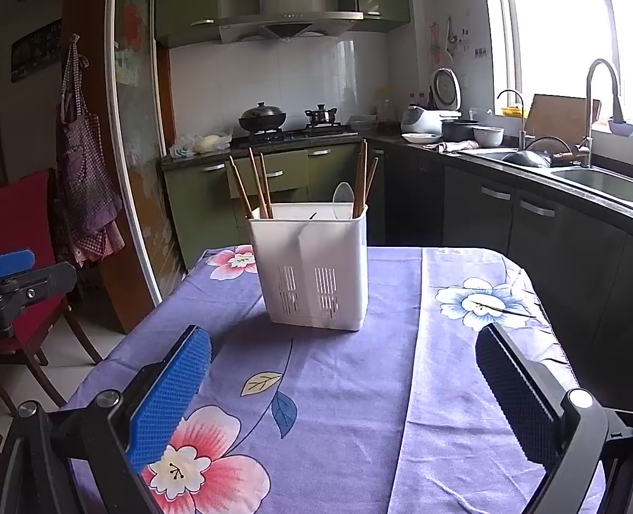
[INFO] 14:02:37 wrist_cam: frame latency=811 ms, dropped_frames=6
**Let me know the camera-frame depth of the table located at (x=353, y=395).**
12.9 inches.

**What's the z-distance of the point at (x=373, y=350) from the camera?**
15.4 inches.

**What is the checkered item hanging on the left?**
apron

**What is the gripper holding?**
nothing

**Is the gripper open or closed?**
open

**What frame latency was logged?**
811 ms

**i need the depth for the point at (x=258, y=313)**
19.1 inches.

